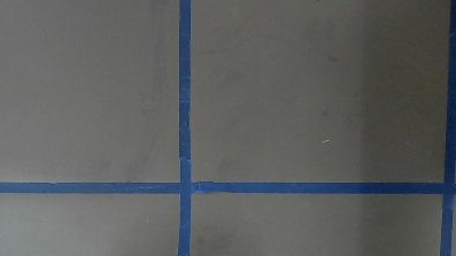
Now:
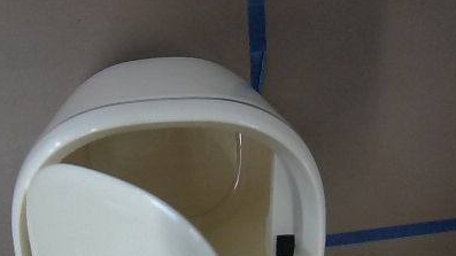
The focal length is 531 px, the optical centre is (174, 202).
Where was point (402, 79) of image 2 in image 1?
out of view
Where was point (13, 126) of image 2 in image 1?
out of view
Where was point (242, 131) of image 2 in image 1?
out of view
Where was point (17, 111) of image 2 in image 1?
out of view
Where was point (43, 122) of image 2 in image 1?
out of view
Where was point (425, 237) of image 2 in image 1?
out of view
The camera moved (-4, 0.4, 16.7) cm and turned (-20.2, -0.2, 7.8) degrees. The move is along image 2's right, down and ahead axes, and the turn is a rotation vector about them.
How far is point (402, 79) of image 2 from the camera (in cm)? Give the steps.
Same point in image 1: out of view, so can't triangulate
Depth by eye ≈ 32.6 cm
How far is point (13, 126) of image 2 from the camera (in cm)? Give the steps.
Same point in image 1: out of view, so can't triangulate
Depth by eye ≈ 33.0 cm
